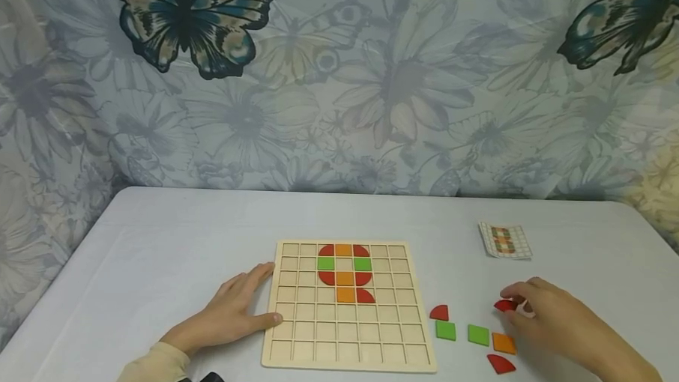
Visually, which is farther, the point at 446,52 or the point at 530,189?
the point at 530,189

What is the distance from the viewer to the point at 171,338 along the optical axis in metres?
0.394

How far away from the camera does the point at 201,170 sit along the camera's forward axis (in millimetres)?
672

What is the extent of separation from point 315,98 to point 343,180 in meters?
0.209

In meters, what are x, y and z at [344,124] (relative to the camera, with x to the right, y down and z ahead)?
(0.009, -0.132, 0.623)

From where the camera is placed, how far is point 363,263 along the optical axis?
571 mm

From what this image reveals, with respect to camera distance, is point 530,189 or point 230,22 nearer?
point 230,22

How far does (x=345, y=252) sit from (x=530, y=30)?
427mm

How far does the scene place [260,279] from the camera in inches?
20.09

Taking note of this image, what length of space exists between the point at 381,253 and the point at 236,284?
0.780 ft

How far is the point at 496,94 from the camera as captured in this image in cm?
53.6

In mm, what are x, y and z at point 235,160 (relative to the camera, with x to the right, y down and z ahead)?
(-198, -64, 648)

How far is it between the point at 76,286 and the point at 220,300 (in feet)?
0.782

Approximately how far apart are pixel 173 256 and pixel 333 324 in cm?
28.7

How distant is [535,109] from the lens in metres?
0.575

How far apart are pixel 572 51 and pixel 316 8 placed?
0.355m

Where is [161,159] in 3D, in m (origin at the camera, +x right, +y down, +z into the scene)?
(-0.342, -0.067, 0.644)

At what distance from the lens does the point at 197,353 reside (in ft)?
1.463

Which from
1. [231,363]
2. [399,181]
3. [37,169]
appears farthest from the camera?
[399,181]

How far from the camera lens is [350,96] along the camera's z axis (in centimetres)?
58.5

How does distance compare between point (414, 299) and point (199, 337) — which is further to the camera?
point (414, 299)

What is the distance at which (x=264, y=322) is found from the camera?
1.542 ft

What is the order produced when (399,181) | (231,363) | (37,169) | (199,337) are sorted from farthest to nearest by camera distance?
(399,181)
(37,169)
(231,363)
(199,337)
